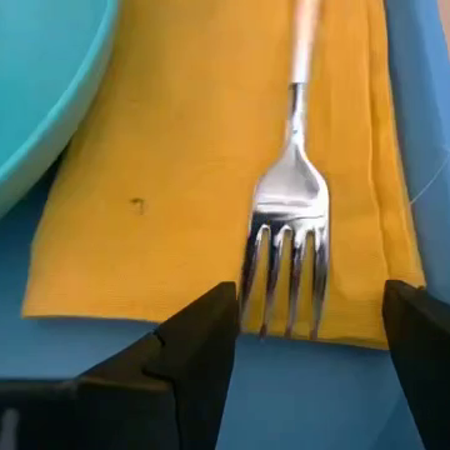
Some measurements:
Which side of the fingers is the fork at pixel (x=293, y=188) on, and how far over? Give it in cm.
0.3 left

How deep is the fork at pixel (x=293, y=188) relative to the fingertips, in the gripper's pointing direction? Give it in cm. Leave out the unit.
3.0

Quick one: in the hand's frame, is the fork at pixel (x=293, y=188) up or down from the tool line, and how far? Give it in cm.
2.2 up

